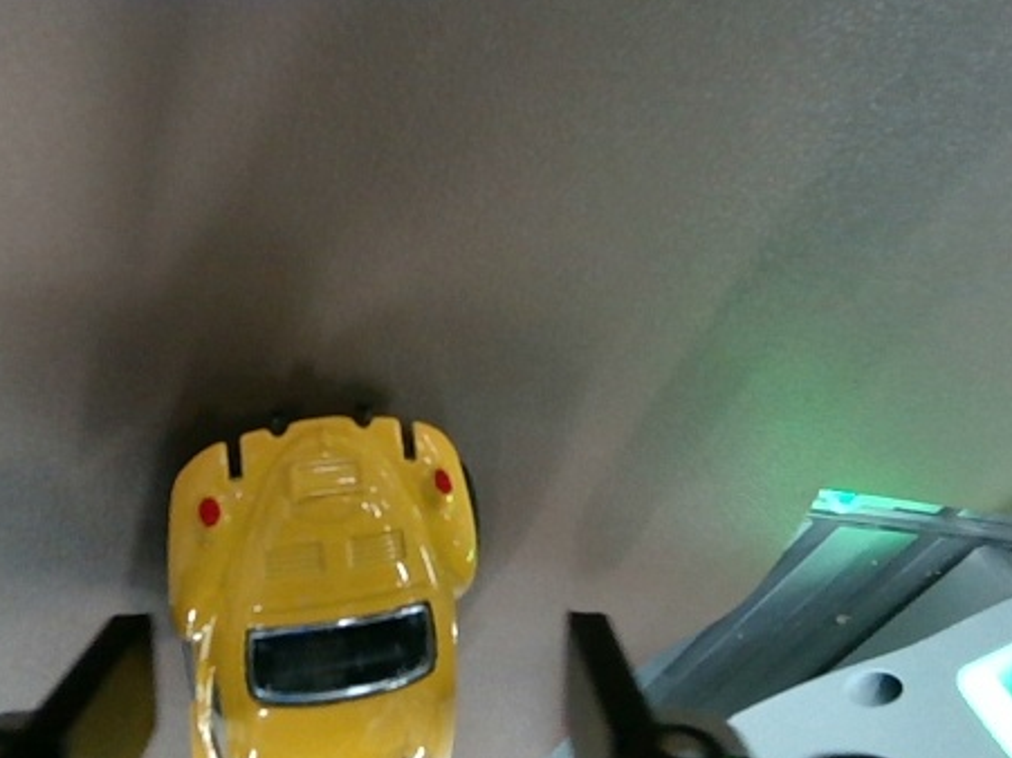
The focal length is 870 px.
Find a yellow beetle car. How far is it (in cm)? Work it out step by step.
Position in the image: (322, 532)
Opposite edges: (182, 635), (456, 624)
Size in pixels = sqrt((456 - 182)^2 + (635 - 624)^2) = 274 px
Physical size ≈ 3.9 cm
Depth = focal length * physical size / size in pixels = 870 * 3.9 / 274 = 12.4 cm
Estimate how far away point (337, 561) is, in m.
0.117
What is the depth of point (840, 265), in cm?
13.8
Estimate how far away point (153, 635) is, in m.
0.160
